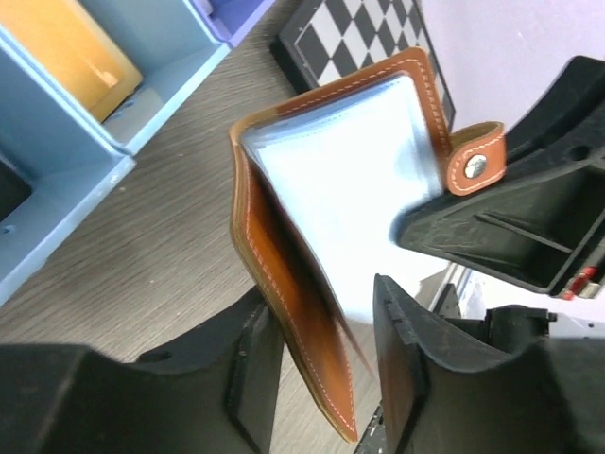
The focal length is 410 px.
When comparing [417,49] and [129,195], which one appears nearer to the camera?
[417,49]

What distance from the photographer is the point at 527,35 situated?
585 millimetres

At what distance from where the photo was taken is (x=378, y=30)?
44.1 cm

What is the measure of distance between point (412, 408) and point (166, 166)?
0.215 meters

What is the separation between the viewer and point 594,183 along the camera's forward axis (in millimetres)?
165

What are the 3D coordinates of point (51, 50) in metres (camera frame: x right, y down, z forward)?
(-0.104, -0.074, 0.178)

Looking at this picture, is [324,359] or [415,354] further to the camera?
[324,359]

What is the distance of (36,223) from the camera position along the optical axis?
0.139 meters

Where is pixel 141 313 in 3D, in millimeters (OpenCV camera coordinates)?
(-87, 47, 229)

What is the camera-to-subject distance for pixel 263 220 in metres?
0.121

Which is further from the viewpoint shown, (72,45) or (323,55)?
(323,55)

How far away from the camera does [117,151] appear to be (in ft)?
0.474

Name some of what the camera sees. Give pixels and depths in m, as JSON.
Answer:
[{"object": "orange card", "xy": [58, 46], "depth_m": 0.180}]

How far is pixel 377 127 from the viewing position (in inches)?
5.70

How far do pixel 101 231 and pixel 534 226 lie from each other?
211 millimetres

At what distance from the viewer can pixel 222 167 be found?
0.282 meters

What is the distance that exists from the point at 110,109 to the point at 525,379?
208mm

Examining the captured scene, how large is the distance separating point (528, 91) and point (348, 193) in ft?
1.982
